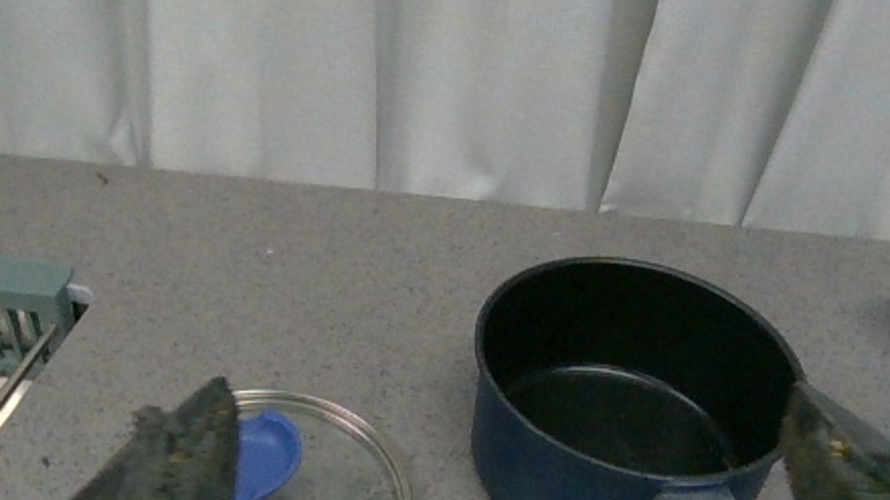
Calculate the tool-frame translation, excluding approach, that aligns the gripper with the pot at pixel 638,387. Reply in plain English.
You'd move 12.4 centimetres to the right and 26.1 centimetres down.

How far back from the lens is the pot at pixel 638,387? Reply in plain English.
It's 51.4 centimetres away.

